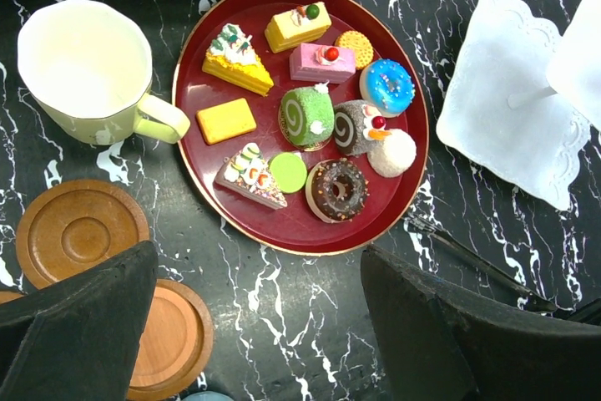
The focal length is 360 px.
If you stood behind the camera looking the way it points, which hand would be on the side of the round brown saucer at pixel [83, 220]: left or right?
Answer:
left
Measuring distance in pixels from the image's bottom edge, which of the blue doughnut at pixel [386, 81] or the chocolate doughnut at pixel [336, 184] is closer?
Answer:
the chocolate doughnut
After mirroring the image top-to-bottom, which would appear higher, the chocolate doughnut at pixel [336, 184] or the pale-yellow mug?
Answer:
the chocolate doughnut
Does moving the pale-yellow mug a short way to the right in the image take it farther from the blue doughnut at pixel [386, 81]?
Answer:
no
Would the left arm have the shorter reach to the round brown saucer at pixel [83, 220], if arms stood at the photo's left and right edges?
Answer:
yes
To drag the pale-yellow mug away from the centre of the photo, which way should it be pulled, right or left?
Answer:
left
